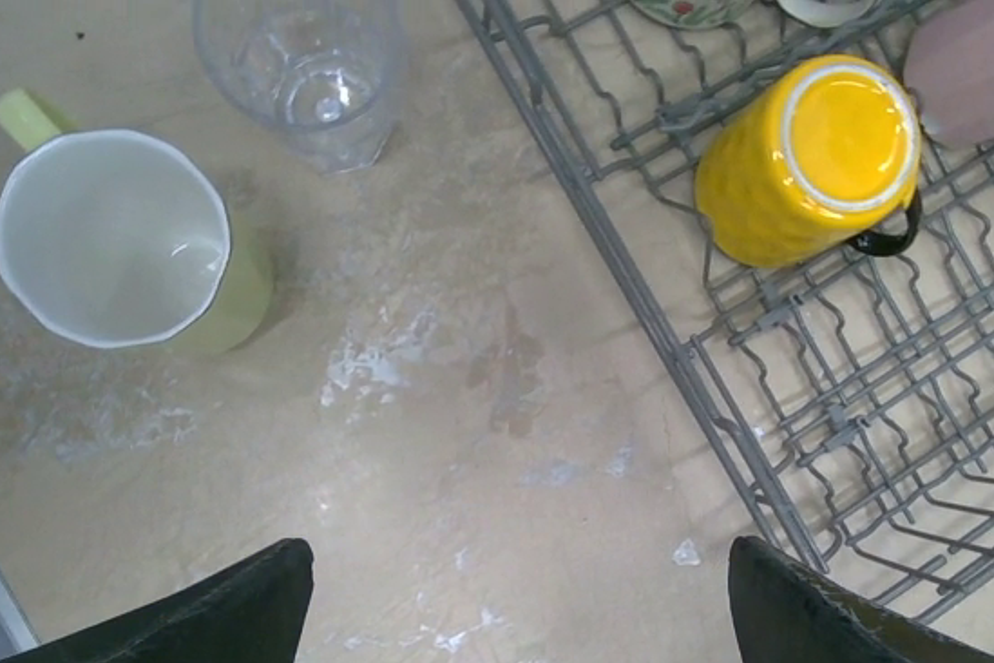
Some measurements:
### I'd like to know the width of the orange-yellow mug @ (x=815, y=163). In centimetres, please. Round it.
11 centimetres

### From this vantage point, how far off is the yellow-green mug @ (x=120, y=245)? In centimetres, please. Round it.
33 centimetres

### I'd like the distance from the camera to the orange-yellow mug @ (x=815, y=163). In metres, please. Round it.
0.33 metres

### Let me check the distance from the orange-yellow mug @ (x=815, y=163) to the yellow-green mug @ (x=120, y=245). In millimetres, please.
329 millimetres

